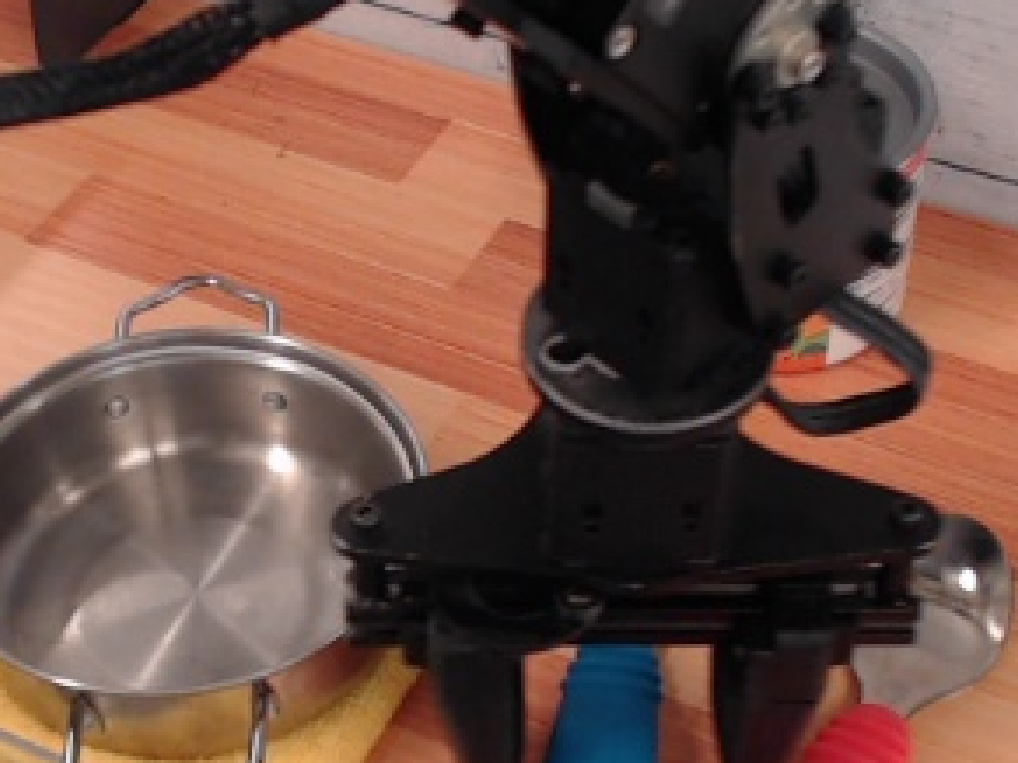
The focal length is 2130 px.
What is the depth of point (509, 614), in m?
0.373
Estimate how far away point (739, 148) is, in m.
0.277
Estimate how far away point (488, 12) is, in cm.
24.0
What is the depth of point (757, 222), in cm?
28.9
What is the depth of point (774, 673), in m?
0.371
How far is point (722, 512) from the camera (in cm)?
34.6
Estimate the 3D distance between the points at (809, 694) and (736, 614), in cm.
2.0
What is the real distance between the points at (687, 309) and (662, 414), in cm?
2.0
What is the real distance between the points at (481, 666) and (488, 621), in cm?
0.8
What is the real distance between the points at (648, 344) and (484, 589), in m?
0.071
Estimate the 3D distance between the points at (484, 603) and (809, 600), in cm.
5.7
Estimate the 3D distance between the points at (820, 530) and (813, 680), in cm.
2.9
